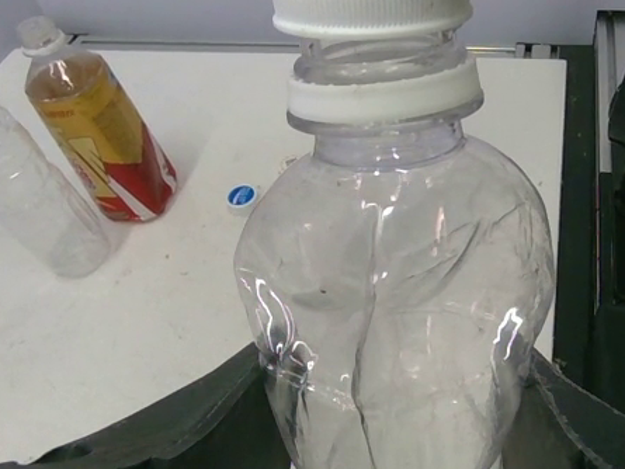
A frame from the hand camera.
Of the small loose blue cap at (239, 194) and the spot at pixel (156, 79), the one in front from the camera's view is the small loose blue cap at (239, 194).
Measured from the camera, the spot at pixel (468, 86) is 89mm away.
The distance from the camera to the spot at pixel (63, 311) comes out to 551mm.
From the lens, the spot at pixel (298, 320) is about 100mm away.
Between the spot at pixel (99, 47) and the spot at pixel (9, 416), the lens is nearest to the spot at pixel (9, 416).
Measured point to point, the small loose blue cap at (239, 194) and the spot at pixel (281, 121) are 121mm apart.
